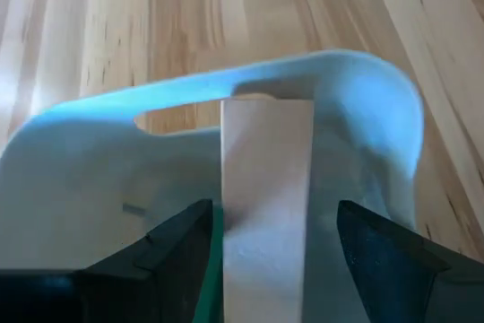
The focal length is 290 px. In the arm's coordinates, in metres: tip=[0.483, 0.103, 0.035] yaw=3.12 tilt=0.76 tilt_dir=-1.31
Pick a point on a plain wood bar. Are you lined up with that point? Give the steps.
Plain wood bar: at (266, 206)
Where the gripper would land, going straight down: (280, 214)
Gap right in the picture ≈ -0.002 m
Gap up in the picture ≈ 0.001 m
Picture right, in the arm's axes = (cos(yaw), sin(yaw)) = (cos(3.12), sin(3.12)) = (-1.000, 0.022)
Picture up, in the arm's axes = (-sin(yaw), cos(yaw)) = (-0.022, -1.000)
Move = gap right · picture right + gap up · picture up = -0.002 · (-1.000, 0.022) + 0.001 · (-0.022, -1.000) = (0.002, -0.001) m
Target = tip + move = (0.483, 0.103) + (0.002, -0.001) = (0.485, 0.102) m
Distance to move = √(0.002² + (-0.001)²) = 0.002 m
Lined up (within 0.02 m)? 0.002 < 0.02, so yes
